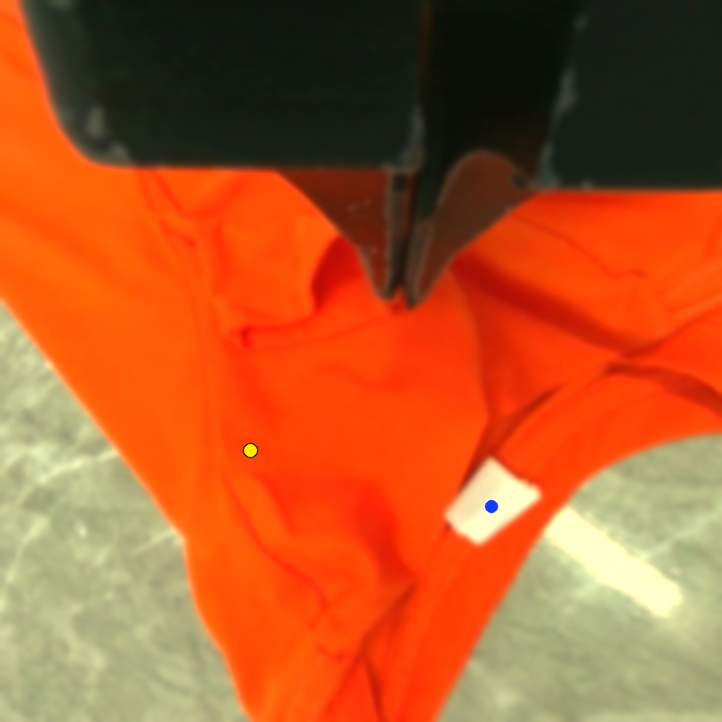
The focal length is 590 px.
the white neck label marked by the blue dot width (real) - 19 mm
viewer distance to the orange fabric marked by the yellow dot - 241 mm
